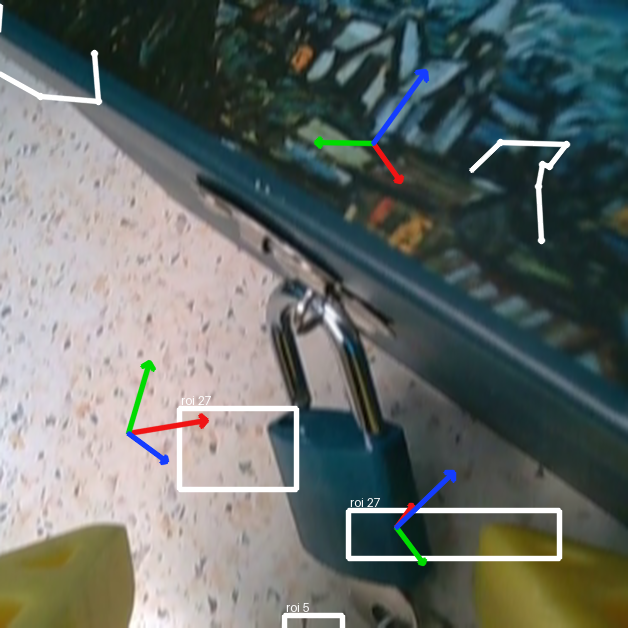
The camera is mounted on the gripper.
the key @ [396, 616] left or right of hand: right
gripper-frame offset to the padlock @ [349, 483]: right by 1 cm, up by 0 cm, forward by 1 cm
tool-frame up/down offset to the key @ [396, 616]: down by 3 cm
